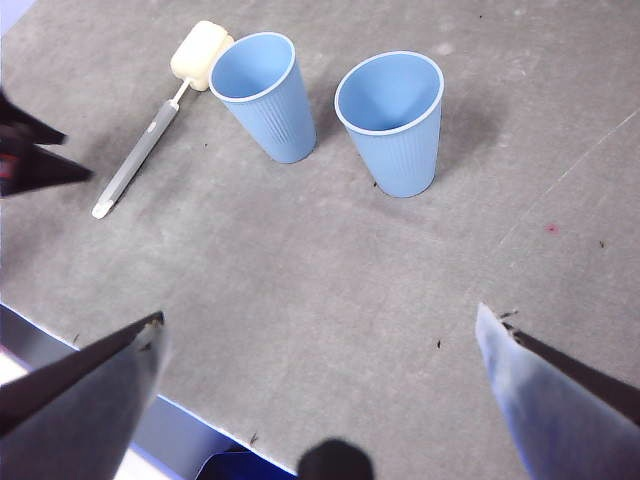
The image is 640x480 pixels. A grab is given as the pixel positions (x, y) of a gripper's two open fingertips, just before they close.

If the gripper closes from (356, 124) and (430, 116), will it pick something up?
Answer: No

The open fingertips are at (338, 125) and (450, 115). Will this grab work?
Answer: Yes

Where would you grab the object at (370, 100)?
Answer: [[339, 132], [450, 102]]

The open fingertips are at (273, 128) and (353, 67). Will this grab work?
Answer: No

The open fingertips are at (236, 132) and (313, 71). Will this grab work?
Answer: Yes

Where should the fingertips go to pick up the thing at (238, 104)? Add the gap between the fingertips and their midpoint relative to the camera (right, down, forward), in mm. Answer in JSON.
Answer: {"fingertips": [[222, 113], [307, 66]], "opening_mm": 90, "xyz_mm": [-59, -138, 421]}

